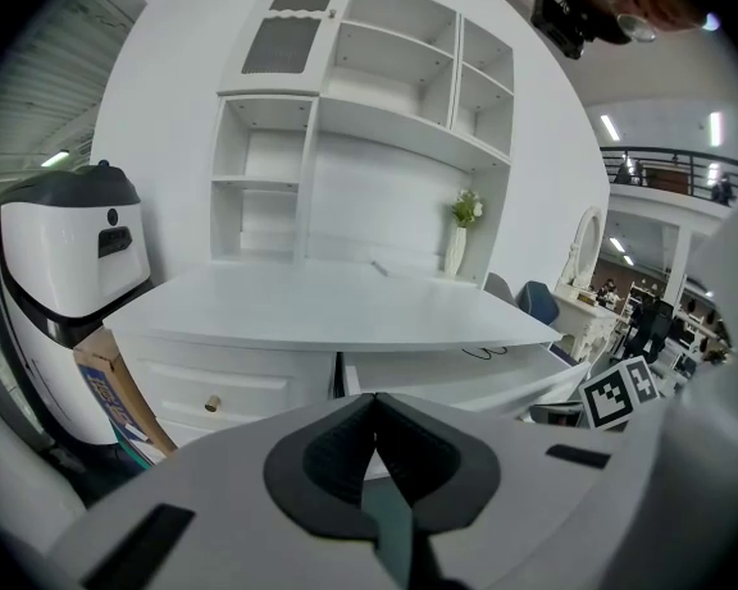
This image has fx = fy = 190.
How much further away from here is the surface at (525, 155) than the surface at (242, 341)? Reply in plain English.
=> Looks like 0.558 m.
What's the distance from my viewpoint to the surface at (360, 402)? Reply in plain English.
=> 0.093 m or so.
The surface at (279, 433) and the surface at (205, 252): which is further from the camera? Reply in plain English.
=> It's the surface at (205, 252).
